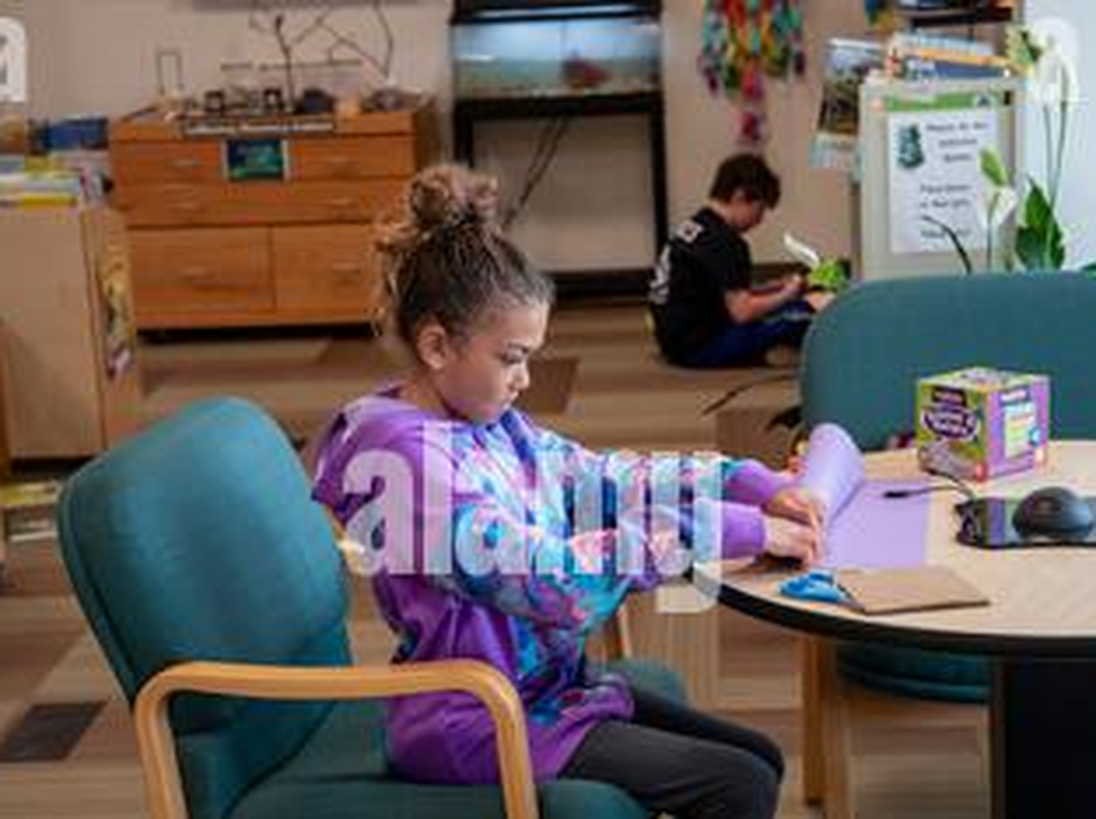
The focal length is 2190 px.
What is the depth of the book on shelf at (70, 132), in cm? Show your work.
Edges: (40, 135), (109, 132)
Real size ~ 26.2 cm
Apparent size = sqrt((109 - 40)**2 + (135 - 132)**2) = 69 px
Distance from the camera = focal length * real size / apparent size = 2190 * 26.2 / 69 = 831.6 cm
